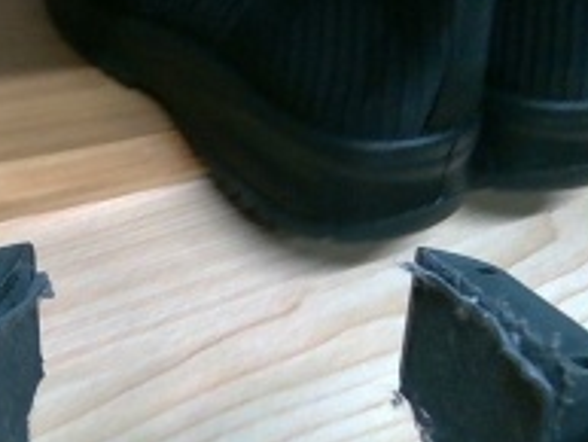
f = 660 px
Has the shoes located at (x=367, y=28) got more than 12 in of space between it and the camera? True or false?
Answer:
False.
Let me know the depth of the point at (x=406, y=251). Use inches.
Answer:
10.8
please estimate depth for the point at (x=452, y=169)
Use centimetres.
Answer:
22.9
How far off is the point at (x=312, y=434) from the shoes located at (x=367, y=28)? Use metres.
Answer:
0.125
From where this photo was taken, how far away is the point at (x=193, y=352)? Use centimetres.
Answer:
21.2
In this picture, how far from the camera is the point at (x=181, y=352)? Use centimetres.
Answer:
21.1
